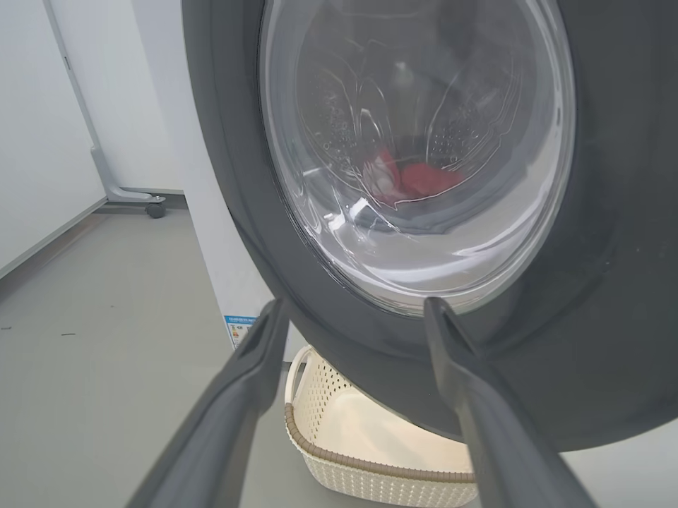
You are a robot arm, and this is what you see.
Need depth of the spot at (136, 200) from the camera. Measure in cm.
107.1
Need depth of the spot at (3, 360) from the camera. Measure in cm.
57.2
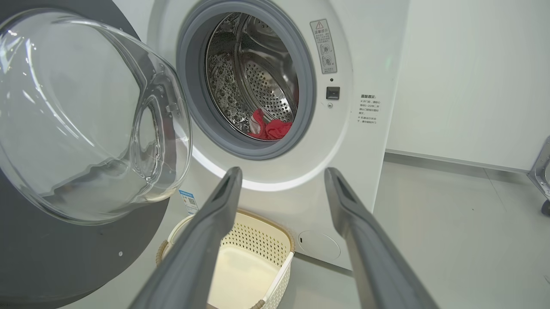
Need depth of the spot at (155, 144) from the camera. Measure in cm.
30.9
Need depth of the spot at (320, 139) from the camera. Measure in cm.
38.3
